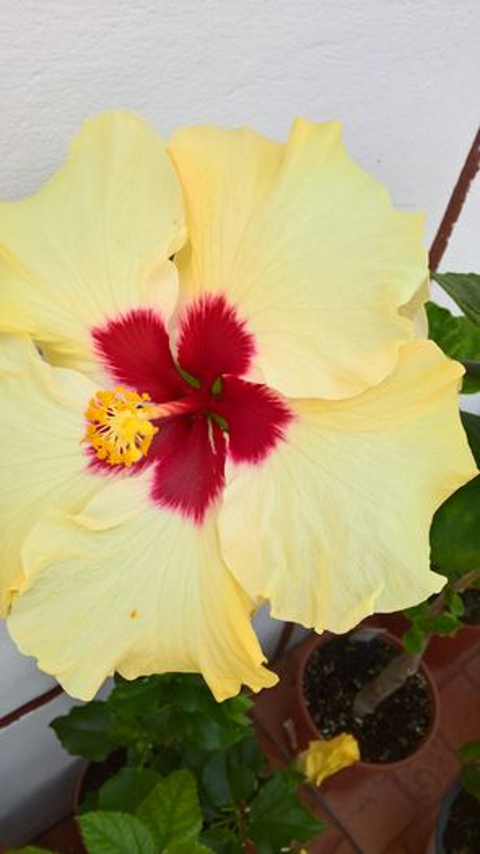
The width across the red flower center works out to 6.0 centimeters.
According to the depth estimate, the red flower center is 40.1 centimeters from the camera.
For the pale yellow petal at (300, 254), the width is 8.7 centimeters.
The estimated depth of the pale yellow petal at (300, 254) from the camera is 36.0 centimeters.
